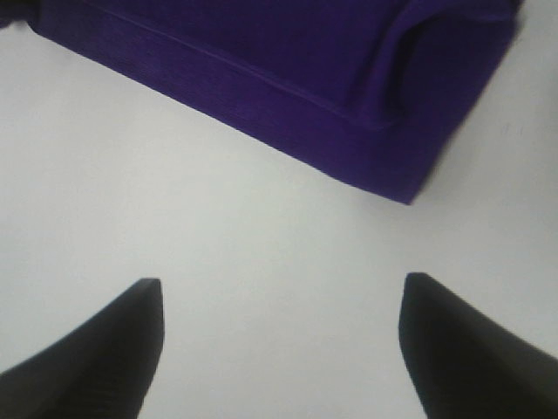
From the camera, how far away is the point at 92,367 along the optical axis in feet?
0.256

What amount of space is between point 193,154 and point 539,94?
19.6 centimetres

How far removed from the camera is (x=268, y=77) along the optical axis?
0.252 meters

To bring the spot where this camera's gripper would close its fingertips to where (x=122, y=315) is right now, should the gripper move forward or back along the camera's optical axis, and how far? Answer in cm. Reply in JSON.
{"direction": "back", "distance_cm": 2.6}

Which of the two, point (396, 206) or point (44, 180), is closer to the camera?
point (396, 206)

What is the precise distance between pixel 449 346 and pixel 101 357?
69mm

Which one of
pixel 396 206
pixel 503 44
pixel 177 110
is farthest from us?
pixel 177 110

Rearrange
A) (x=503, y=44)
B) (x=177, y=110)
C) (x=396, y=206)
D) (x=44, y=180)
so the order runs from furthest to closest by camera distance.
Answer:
(x=44, y=180) → (x=177, y=110) → (x=396, y=206) → (x=503, y=44)

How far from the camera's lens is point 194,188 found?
288 millimetres

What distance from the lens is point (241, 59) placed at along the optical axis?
0.255 m

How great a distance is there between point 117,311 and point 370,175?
177 mm

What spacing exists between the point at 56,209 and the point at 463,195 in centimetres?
28.1

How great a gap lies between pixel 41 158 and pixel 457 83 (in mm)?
285

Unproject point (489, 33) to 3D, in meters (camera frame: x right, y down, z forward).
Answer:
(0.104, -0.080, 0.218)

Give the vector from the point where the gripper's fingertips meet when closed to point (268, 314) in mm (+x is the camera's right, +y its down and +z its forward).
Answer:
(-7, 47, 165)

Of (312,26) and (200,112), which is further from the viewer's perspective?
(200,112)

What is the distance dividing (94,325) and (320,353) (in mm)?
212

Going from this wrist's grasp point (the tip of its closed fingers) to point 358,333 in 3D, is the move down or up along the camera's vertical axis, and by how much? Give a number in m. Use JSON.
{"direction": "down", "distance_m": 0.054}

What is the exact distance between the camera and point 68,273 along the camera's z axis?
13.22 inches

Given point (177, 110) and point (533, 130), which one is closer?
point (533, 130)

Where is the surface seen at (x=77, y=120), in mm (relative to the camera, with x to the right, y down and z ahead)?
(-141, -51, 308)

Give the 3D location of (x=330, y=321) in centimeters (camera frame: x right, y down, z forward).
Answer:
(3.2, 7.9, 27.2)

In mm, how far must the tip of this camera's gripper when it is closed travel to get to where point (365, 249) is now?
146

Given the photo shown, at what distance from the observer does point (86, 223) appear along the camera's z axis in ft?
1.054

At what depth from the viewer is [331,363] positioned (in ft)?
0.908

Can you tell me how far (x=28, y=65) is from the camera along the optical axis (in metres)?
0.312

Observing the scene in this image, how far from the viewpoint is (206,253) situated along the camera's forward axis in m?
0.293
